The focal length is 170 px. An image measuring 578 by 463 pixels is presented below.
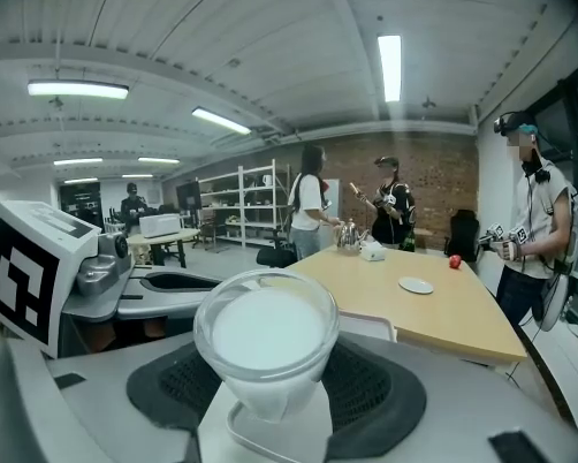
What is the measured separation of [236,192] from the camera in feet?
14.525

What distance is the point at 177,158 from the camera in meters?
4.837

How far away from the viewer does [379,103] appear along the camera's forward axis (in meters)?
2.460

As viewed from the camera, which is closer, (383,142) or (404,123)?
(404,123)

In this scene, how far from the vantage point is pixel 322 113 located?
9.961 feet

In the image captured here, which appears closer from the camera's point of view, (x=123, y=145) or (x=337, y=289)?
(x=337, y=289)

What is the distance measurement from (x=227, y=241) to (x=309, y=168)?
3991mm

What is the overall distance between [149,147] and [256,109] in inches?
134.55

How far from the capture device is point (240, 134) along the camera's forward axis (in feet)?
12.346

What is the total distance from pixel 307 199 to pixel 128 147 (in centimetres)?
523.3

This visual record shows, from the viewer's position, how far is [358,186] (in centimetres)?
335.4

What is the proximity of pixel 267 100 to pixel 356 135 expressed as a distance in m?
1.806

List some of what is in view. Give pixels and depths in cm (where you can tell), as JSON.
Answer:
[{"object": "small white dish", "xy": [416, 286], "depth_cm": 64.9}, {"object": "wooden table", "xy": [424, 309], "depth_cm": 49.5}, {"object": "kettle", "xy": [349, 236], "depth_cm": 112.3}, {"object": "cup", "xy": [266, 342]}]

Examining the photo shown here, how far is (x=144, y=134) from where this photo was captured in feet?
8.786

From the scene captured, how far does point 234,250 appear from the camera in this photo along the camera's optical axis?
12.946 feet

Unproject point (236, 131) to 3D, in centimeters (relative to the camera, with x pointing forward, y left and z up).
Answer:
(373.6, 119.0, 236.9)

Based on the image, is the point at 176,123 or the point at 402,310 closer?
the point at 402,310

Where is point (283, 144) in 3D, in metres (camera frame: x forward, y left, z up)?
(3.951, 0.100, 2.066)
